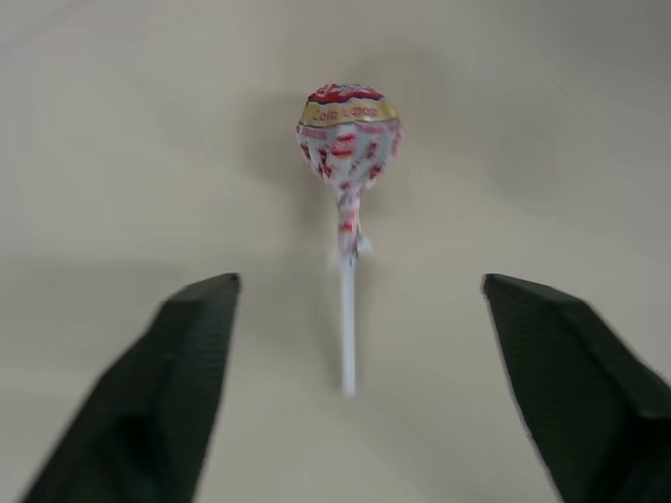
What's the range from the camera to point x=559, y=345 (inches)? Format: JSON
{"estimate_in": 2.9}
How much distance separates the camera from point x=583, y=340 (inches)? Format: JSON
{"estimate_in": 2.7}
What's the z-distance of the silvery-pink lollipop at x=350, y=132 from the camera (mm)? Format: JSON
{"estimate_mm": 110}
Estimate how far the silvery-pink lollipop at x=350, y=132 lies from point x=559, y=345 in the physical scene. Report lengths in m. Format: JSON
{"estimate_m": 0.070}
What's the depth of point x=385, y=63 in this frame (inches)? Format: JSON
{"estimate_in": 5.0}
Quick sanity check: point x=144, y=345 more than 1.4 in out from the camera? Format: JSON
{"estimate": true}
